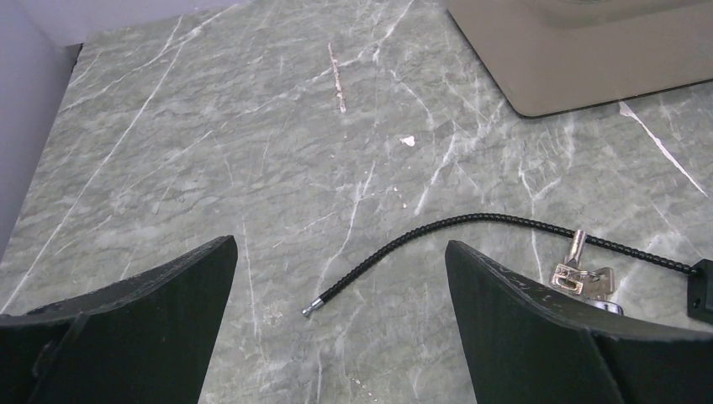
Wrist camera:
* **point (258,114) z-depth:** 329 mm.
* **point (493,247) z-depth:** 239 mm.
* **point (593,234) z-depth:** 238 mm.
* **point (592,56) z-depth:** 316 mm.
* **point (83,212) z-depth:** 289 mm.
